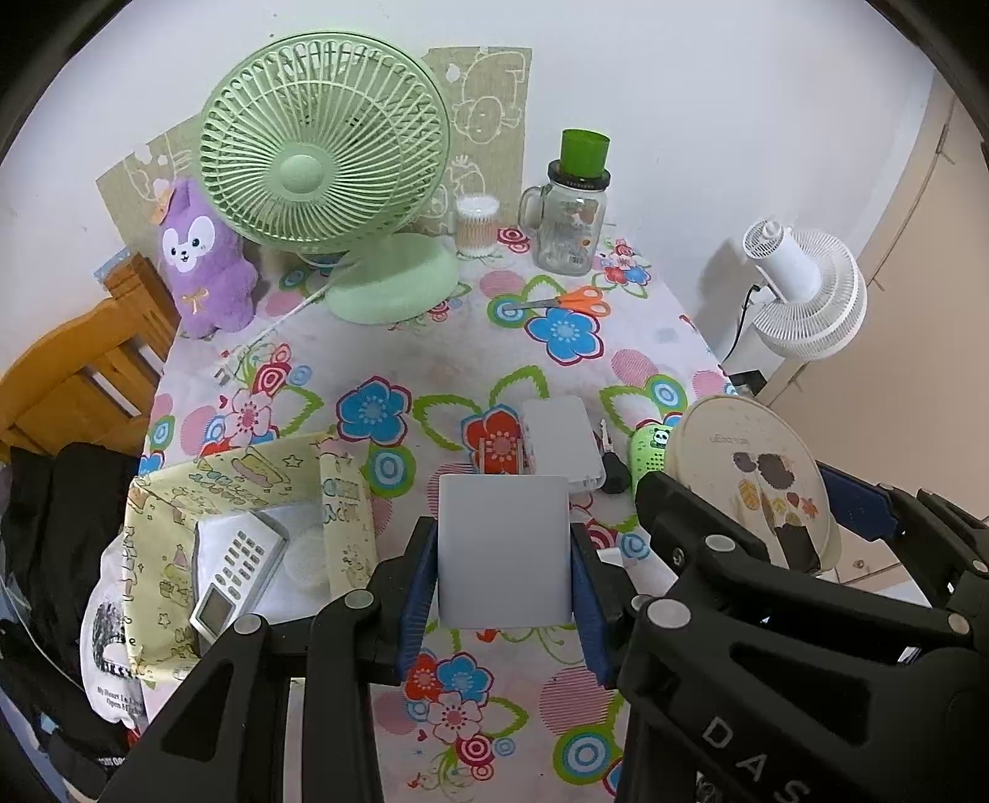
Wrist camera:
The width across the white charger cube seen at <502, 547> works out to 0.037 m.
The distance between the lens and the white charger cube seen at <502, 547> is 0.102 m.
